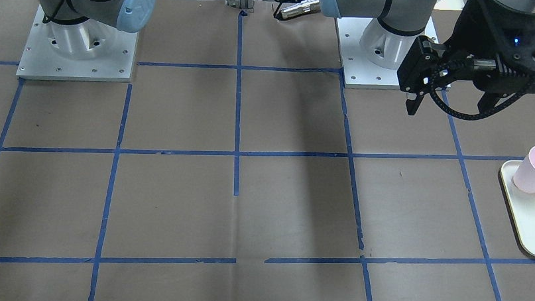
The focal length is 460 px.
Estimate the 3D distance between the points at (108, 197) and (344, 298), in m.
0.491
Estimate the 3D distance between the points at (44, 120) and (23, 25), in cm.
31.6
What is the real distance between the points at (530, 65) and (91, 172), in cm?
80.3
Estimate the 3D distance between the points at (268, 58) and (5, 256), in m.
0.698
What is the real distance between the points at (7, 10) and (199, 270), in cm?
85.9
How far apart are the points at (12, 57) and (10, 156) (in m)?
0.286
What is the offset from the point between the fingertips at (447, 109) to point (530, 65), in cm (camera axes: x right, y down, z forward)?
0.2, -0.4, -18.1
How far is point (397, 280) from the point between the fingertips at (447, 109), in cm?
38.5
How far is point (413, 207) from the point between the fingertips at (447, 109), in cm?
38.6
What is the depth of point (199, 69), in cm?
108.7
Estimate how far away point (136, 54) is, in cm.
109.1
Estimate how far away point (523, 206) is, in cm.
93.9
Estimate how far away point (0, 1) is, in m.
1.161
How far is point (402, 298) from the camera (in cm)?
83.2
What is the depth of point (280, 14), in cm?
116.8
